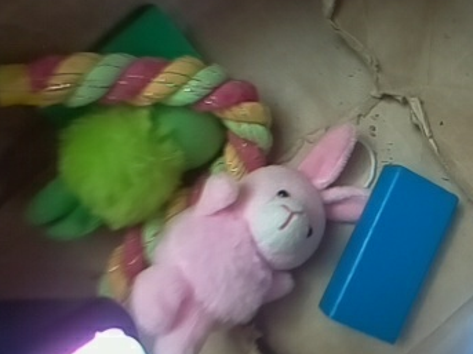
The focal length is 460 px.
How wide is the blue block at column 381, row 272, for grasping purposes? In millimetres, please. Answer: around 32 millimetres
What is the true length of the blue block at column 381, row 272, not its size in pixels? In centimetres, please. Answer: around 6.2 centimetres
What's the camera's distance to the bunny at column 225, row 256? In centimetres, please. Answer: around 15.4 centimetres
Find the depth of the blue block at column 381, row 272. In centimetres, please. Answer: around 17.2 centimetres
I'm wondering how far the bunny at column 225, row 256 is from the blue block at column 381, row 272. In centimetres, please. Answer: around 6.0 centimetres
